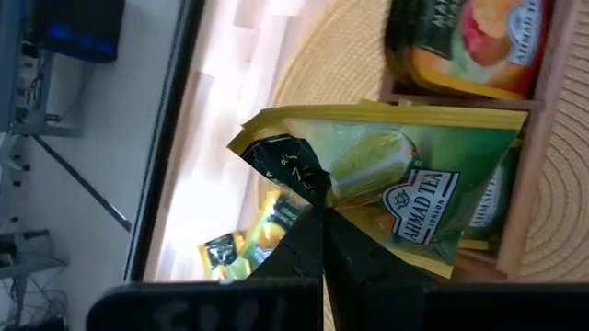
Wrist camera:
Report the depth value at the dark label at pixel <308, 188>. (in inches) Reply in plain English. Seen from the camera, the dark label at pixel <308, 188> lies at a depth of 4.1 inches.
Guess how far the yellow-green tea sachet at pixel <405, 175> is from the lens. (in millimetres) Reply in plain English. From the lens, the yellow-green tea sachet at pixel <405, 175> is about 93 millimetres away.
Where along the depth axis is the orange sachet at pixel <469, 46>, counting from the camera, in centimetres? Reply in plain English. The z-distance from the camera to the orange sachet at pixel <469, 46> is 12.6 centimetres.
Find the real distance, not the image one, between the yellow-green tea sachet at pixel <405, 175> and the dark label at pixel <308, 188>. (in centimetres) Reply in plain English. The real-world distance between the yellow-green tea sachet at pixel <405, 175> and the dark label at pixel <308, 188> is approximately 3.2 centimetres.
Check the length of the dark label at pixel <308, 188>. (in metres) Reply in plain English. The longest side of the dark label at pixel <308, 188> is approximately 0.030 metres.
